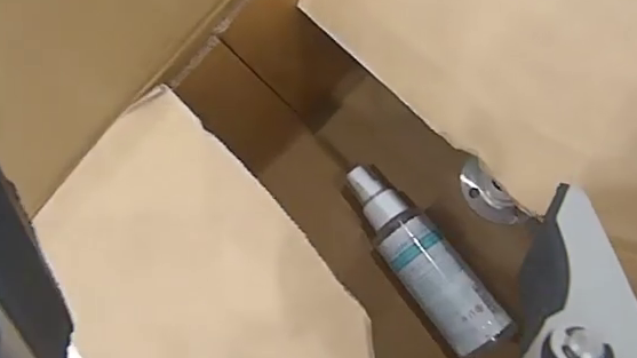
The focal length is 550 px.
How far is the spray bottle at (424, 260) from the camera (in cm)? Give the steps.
Actual size ≈ 13.7 cm
Opposite edges: (353, 168), (490, 346)
Size in the image = √((490 - 353)² + (346 - 168)²) = 225 px
Depth = focal length × actual size / size in the image = 550 × 13.7 / 225 = 33.5 cm
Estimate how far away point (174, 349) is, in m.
0.236
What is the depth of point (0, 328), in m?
0.080
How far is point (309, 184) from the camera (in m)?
0.399
